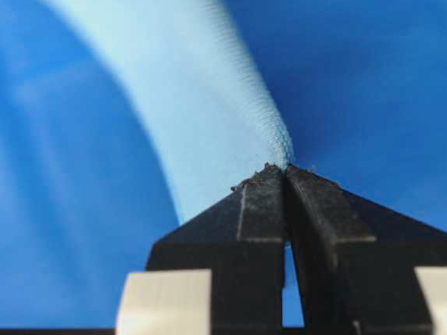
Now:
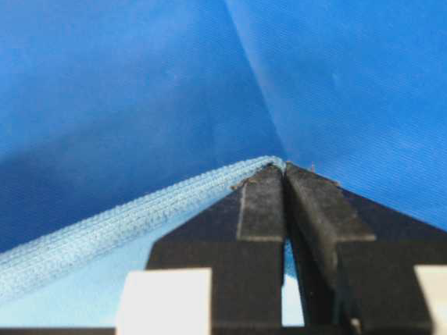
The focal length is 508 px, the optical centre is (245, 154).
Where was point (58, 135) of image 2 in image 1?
out of view
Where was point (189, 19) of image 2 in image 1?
out of view
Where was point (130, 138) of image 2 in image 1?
out of view
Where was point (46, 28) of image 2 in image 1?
out of view
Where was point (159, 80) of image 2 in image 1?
out of view
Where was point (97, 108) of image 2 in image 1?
out of view
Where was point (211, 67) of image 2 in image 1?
out of view
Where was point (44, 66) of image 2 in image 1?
out of view
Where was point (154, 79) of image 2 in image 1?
out of view
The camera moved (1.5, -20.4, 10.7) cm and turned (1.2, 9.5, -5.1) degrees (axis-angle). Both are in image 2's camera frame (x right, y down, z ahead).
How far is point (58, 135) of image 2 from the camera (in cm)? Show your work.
Same point in image 1: out of view, so can't triangulate
Depth by eye ≈ 23.3 cm
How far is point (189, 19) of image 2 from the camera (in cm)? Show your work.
Same point in image 1: out of view, so can't triangulate
Depth by eye ≈ 24.9 cm
